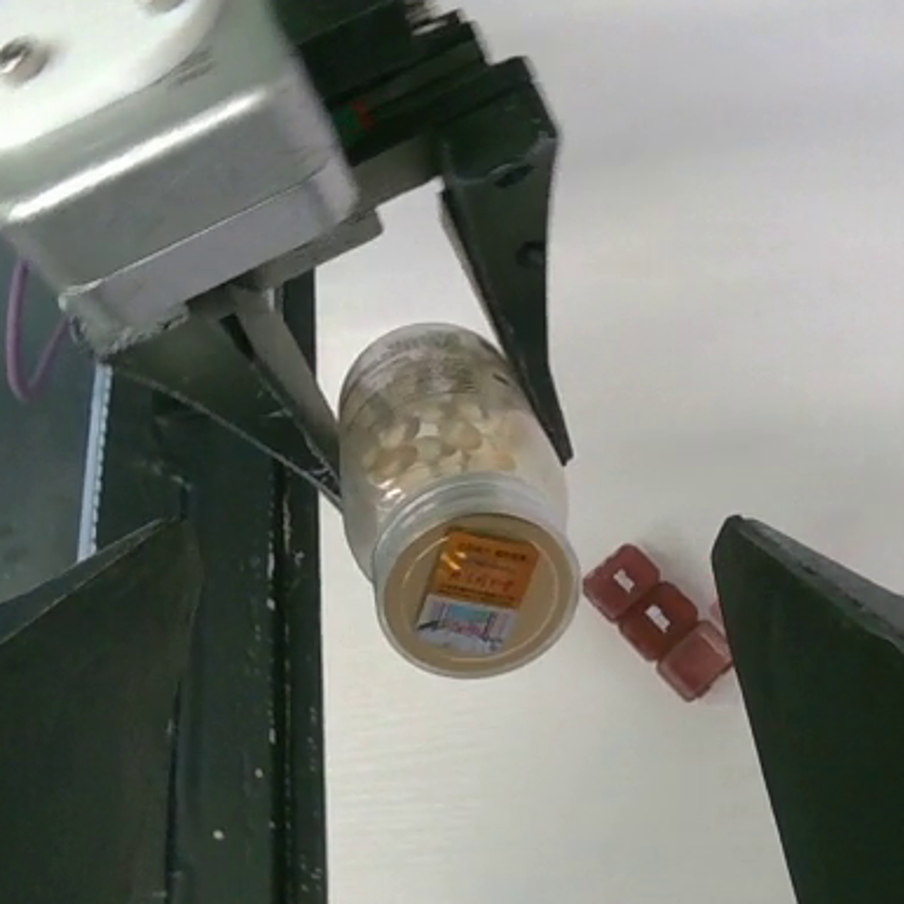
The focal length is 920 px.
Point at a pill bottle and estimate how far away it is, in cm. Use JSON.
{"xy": [455, 481], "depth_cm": 17.9}
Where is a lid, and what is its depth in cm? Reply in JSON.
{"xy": [476, 563], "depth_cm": 17.5}
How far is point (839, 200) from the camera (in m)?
0.614
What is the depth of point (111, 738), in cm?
11.2
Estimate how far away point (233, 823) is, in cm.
50.4
